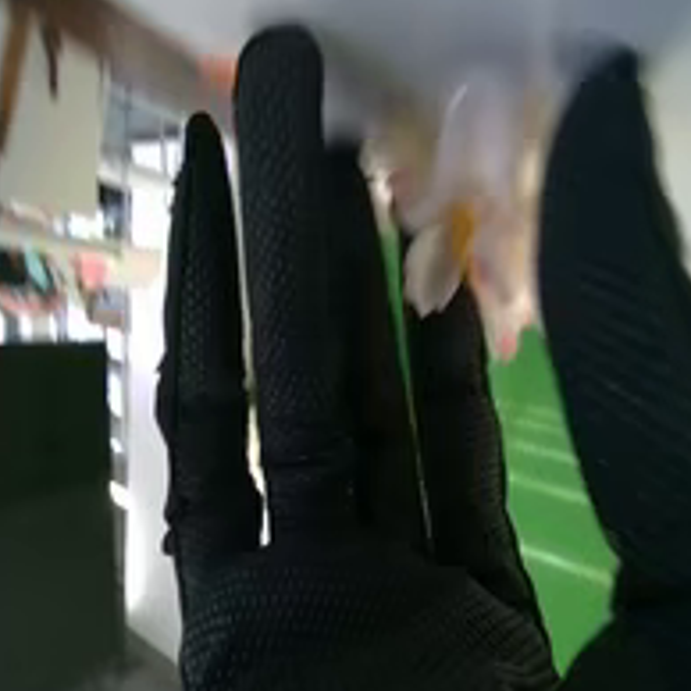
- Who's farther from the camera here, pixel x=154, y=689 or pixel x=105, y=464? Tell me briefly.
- Pixel x=154, y=689, I'd say.
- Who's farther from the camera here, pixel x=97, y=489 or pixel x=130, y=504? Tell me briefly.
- Pixel x=130, y=504, I'd say.
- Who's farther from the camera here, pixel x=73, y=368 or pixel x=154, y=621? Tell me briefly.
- Pixel x=154, y=621, I'd say.
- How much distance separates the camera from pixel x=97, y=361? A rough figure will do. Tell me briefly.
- It's about 75 centimeters away.
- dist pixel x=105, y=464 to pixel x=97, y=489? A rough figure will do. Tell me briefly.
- That's roughly 3 centimeters.
